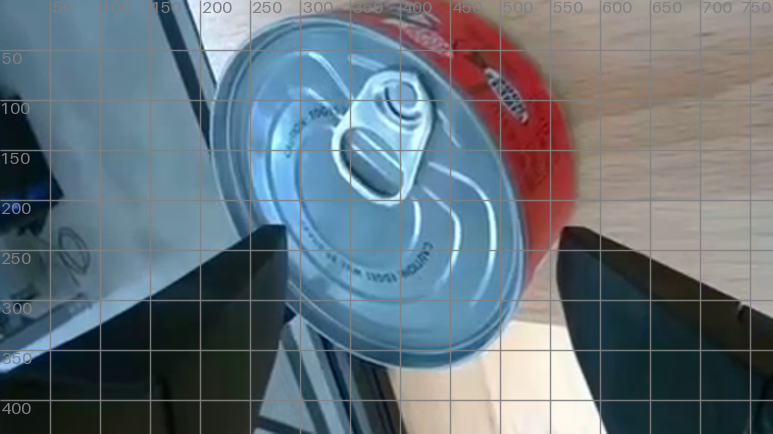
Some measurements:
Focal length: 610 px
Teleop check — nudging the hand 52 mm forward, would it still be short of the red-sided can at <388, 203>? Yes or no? No
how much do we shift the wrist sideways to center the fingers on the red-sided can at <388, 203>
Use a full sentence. For the fingers to line up with the red-sided can at <388, 203>, the hand should shift 7 mm to the left.
